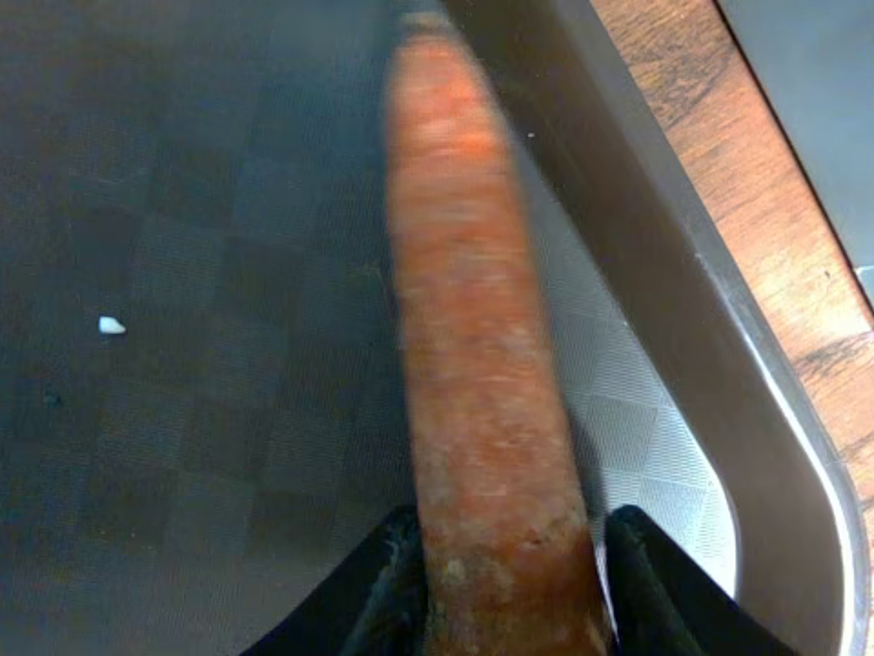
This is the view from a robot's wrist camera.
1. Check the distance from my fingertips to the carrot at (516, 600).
About 0.7 inches.
